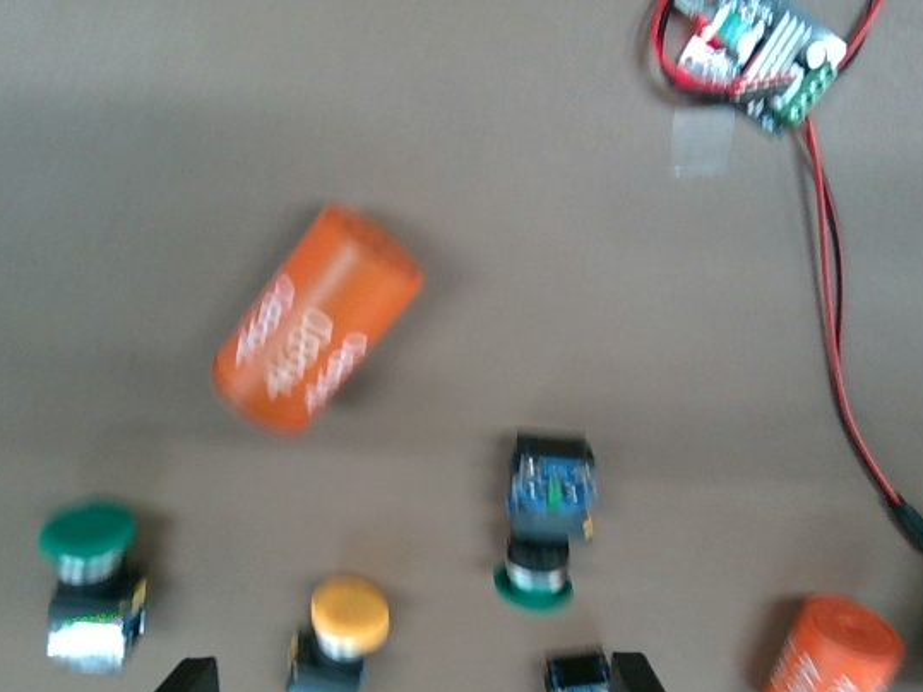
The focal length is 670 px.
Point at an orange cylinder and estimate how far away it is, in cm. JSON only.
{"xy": [346, 281], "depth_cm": 23.4}
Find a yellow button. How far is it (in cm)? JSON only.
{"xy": [350, 615], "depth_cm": 32.1}
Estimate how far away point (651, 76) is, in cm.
24.2
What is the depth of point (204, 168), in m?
0.25
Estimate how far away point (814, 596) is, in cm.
35.3
